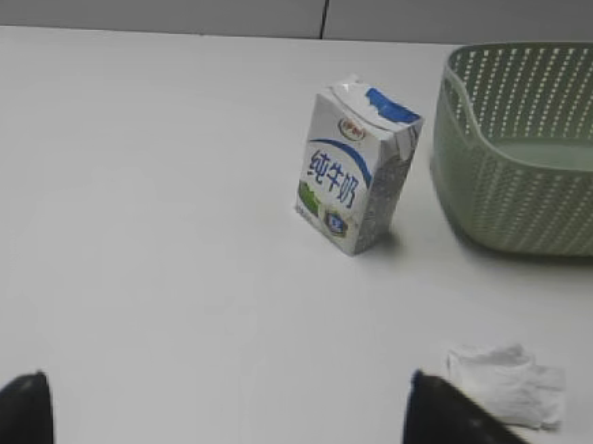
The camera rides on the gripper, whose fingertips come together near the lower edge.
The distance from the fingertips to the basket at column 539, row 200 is 37.6 cm.
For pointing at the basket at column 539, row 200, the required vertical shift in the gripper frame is down.
